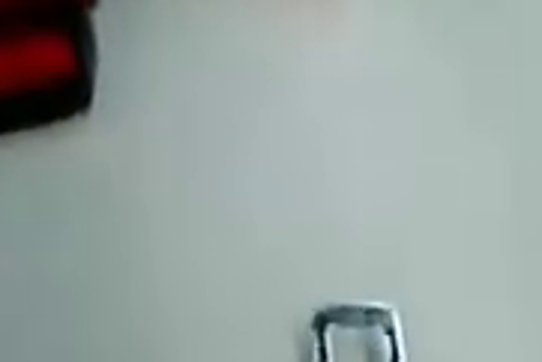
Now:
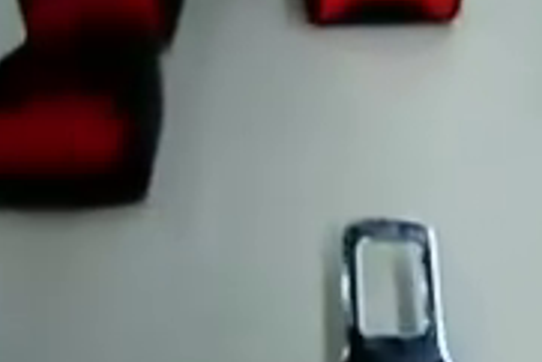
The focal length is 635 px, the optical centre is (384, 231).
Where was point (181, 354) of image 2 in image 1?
[132, 220]
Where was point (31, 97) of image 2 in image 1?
out of view
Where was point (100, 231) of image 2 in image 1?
[56, 145]
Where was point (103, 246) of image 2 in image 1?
[60, 155]
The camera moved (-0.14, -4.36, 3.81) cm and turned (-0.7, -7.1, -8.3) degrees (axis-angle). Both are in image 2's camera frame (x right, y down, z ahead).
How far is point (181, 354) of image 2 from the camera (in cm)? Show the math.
Same point in image 1: (132, 220)
Lens distortion: too large to triangulate
Depth by eye ≈ 14.4 cm
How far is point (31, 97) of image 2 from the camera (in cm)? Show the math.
Same point in image 1: out of view, so can't triangulate
Depth by eye ≈ 13.9 cm
